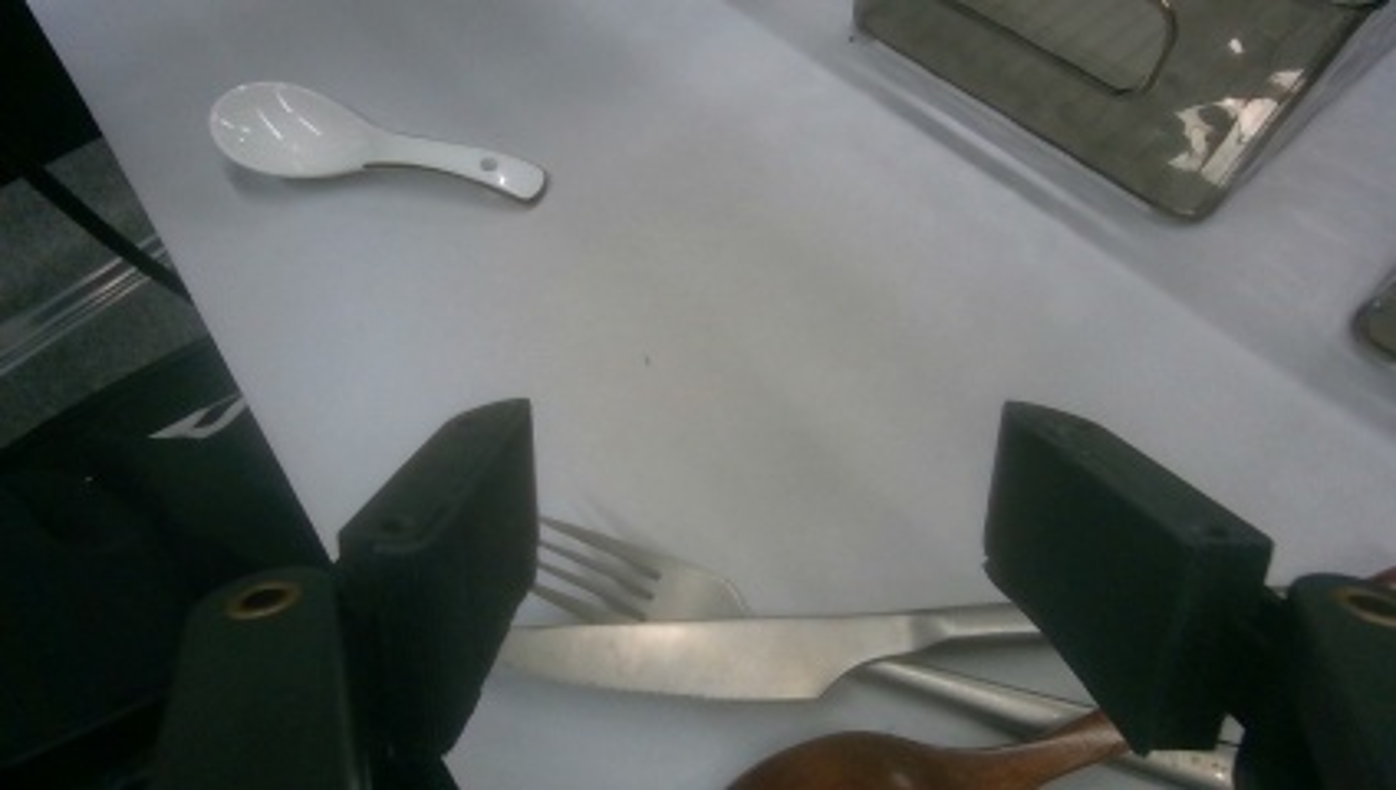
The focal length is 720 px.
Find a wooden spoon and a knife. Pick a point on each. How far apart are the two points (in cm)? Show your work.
Wooden spoon: pixel (890, 752), depth ~ 15.8 cm
Knife: pixel (758, 656), depth ~ 17.6 cm
Difference across the image ~ 3.1 cm
Depth difference = 17.6 - 15.8 = 1.8 cm
Distance = sqrt(difference across the image**2 + depth difference**2) = sqrt(3.1**2 + 1.8**2) = 3.6 cm
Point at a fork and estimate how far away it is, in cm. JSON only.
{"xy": [637, 584], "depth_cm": 19.1}
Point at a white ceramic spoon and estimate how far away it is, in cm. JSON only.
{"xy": [288, 133], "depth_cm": 27.7}
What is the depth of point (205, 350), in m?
0.380
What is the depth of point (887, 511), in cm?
19.8
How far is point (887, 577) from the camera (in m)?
0.190
